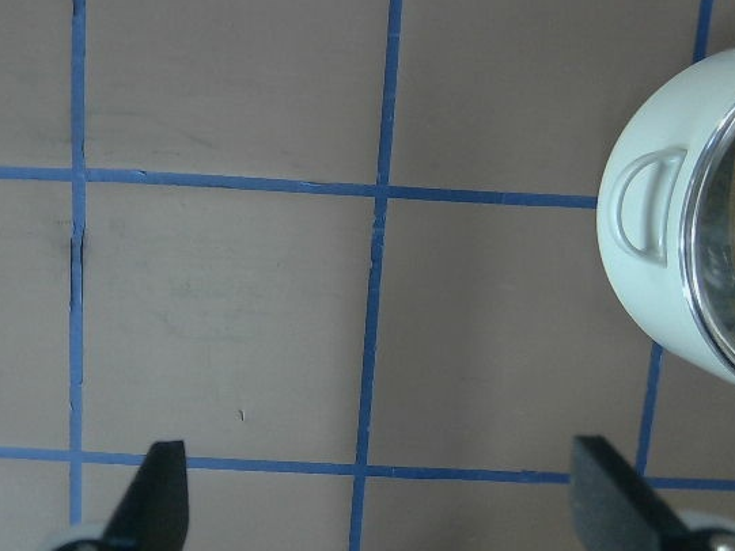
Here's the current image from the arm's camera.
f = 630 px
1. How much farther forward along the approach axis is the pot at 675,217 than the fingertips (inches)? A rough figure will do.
9 inches
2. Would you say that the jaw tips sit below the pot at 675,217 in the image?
yes
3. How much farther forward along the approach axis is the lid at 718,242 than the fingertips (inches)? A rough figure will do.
13 inches
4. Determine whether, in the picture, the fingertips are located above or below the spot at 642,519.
above
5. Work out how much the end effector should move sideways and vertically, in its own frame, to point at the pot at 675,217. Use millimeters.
right: 203 millimeters and up: 40 millimeters
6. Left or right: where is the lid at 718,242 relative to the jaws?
right
